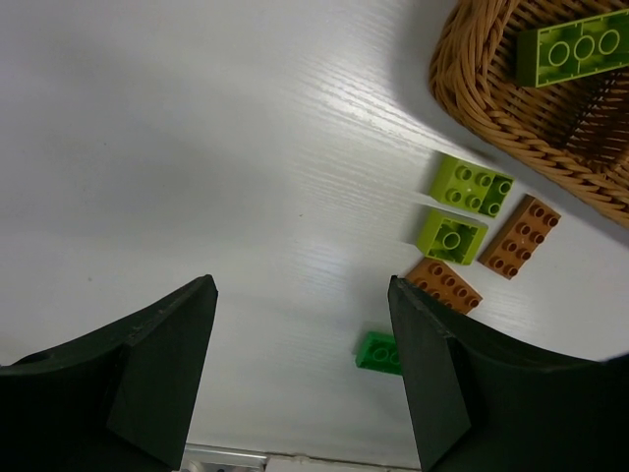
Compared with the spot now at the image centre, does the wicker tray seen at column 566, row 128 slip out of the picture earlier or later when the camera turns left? earlier
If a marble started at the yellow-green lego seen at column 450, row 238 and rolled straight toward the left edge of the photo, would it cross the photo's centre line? yes
